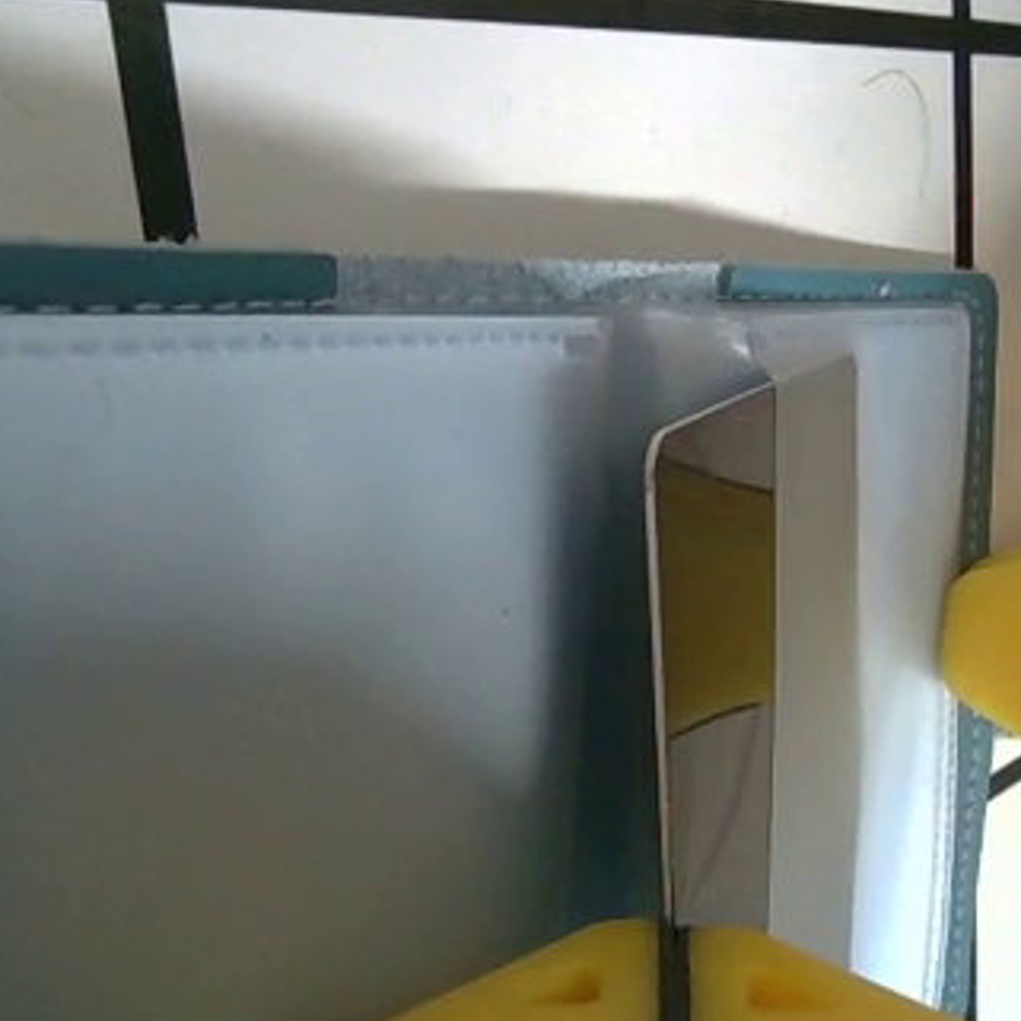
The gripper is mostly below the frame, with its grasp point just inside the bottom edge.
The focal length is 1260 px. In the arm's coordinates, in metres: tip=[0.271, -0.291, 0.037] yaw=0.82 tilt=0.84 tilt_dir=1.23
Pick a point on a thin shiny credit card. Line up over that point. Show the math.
Thin shiny credit card: pixel (729, 653)
Going straight down, the gripper lands at: (594, 951)
Gap right in the image ≈ 0.018 m
Gap up in the image ≈ 0.020 m
Image right, in the arm's axes = (cos(yaw), sin(yaw)) = (cos(0.82), sin(0.82)) = (0.682, 0.731)
Image up, in the arm's axes = (-sin(yaw), cos(yaw)) = (-0.731, 0.682)
Move = gap right · image right + gap up · image up = 0.018 · (0.682, 0.731) + 0.020 · (-0.731, 0.682) = (-0.002, 0.027) m
Goal = tip + move = (0.271, -0.291) + (-0.002, 0.027) = (0.269, -0.264) m
Length of the move = √((-0.002)² + 0.027²) = 0.027 m
Lined up before moving (within 0.02 m)? 0.027 ≥ 0.02, so no
